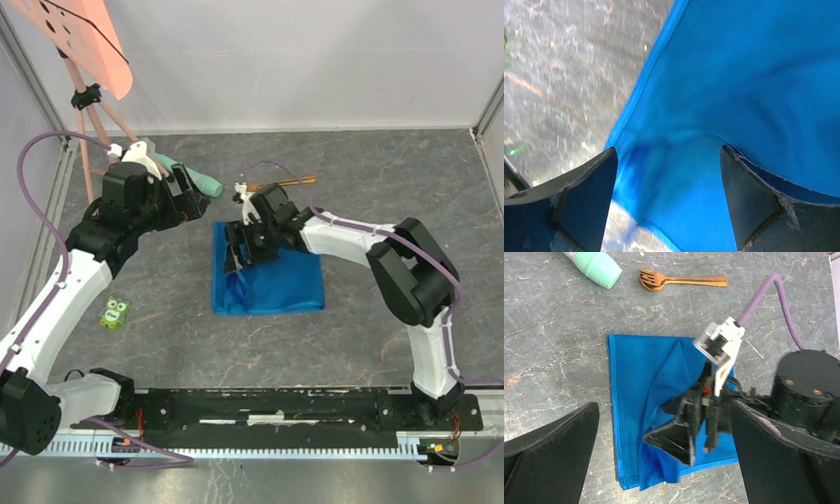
Q: depth from camera for the mint-green cylinder near [597, 265]
Report lengths in centimetres.
A: Somewhere near 31.5 cm.
Q: Determine whether the point at [703, 486] is located at a distance greater than 20 cm from the camera. Answer yes or no.
A: yes
Q: need distance the point at [578, 456] to the mint-green cylinder near [597, 265]
Report lengths in centimetres.
A: It comes to 28.9 cm.
Q: Which has more distance from the camera: the point at [578, 456] or the point at [688, 309]?
A: The point at [688, 309] sits farther back.
Q: Guess how far the point at [638, 331] is from the lens. Report lengths in centimetres.
A: Somewhere near 38.2 cm.
Q: the depth at the point at [818, 339]? Report lengths in centimetres.
A: Roughly 64.8 cm from the viewpoint.
